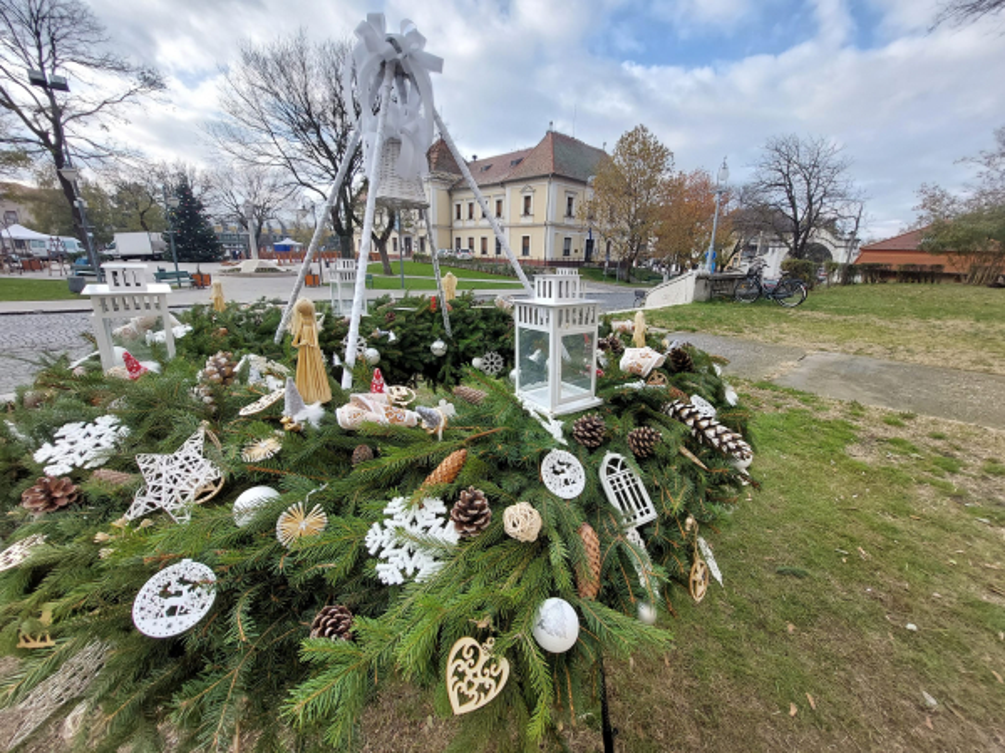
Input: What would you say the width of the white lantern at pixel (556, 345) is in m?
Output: I'd estimate 0.161 m.
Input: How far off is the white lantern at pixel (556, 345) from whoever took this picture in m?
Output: The camera is 0.943 m from the white lantern at pixel (556, 345).
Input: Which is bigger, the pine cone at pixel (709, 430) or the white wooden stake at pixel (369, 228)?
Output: The white wooden stake is physically larger.
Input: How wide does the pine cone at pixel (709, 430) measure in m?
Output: Maybe 0.049 m.
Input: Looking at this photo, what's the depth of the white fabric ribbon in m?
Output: Roughly 1.527 m from the viewpoint.
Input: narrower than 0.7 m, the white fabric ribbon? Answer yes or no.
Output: yes
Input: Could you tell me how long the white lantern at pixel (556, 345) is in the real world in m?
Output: It measures roughly 0.285 m.
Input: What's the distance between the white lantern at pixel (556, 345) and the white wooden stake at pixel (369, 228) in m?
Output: roughly 0.854 m
